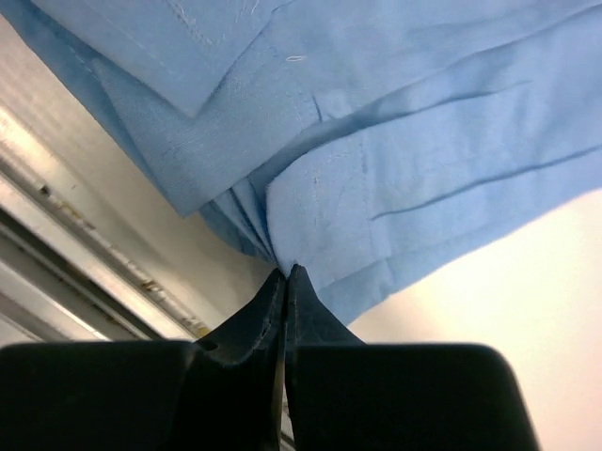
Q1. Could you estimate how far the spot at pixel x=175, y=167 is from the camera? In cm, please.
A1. approx. 14cm

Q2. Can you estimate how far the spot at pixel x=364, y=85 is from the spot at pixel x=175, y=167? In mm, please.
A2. approx. 81mm

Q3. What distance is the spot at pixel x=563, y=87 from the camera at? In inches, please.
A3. approx. 7in

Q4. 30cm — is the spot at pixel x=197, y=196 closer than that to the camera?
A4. yes

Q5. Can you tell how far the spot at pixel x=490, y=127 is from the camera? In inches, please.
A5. approx. 7in

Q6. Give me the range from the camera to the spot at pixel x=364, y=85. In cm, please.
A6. approx. 15cm

